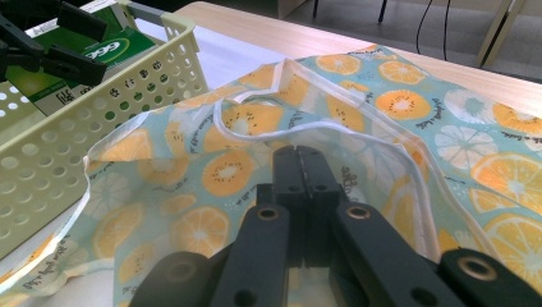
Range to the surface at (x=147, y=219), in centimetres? 20 cm
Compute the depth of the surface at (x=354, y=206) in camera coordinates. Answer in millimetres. 71 mm
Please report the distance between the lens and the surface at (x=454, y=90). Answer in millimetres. 254 mm
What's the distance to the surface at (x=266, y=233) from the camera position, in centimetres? 6 cm
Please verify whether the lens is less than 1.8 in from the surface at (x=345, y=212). nope
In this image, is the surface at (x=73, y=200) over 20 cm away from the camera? yep
